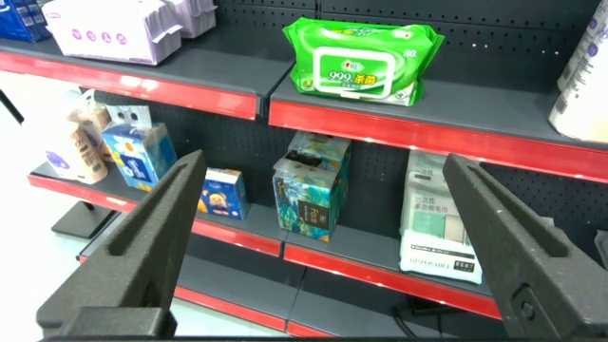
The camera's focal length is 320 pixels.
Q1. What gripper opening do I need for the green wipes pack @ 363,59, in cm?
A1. 10.7 cm.

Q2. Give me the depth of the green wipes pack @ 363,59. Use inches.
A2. 16.9 in.

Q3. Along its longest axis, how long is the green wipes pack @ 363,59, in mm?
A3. 184 mm.

